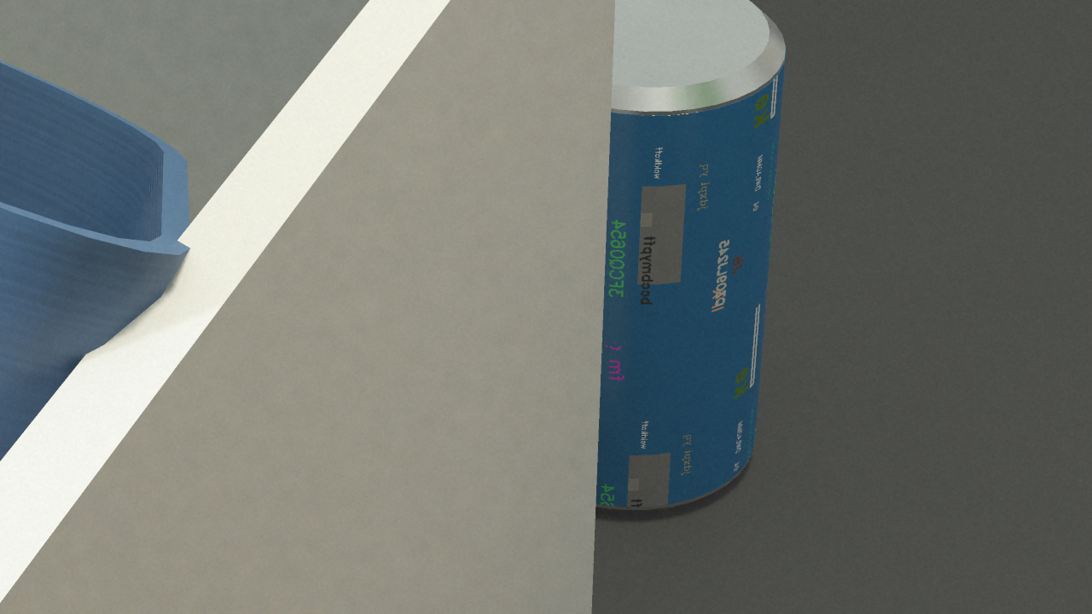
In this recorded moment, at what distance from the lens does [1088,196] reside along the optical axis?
0.811 meters

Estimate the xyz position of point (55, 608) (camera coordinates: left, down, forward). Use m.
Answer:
(0.059, 0.036, 0.325)

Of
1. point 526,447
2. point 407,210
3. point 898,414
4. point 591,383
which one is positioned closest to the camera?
point 407,210

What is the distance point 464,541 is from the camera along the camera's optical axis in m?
0.506

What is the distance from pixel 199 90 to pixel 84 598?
0.251m

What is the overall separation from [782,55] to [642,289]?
0.209 feet

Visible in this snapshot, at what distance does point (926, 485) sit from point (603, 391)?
9.4cm

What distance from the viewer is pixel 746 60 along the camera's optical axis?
24.54 inches

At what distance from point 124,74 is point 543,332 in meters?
0.111

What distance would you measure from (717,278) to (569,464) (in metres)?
0.082

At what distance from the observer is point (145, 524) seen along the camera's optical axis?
348mm

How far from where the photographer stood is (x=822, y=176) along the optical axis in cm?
81.7

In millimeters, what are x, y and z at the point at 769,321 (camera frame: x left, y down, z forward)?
(-62, 4, 752)

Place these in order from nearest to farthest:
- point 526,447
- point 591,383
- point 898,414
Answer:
point 526,447 → point 591,383 → point 898,414

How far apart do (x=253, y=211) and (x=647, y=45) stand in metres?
0.261

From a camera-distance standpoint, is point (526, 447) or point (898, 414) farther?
point (898, 414)

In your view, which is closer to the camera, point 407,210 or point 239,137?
point 407,210

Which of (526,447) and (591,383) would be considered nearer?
(526,447)

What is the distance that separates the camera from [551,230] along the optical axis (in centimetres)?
52.7

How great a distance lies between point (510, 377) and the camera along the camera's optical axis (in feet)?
1.696

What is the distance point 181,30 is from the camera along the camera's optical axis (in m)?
0.563

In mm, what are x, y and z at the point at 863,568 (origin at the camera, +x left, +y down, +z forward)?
(-78, 64, 664)

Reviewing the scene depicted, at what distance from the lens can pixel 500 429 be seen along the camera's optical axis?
517 mm
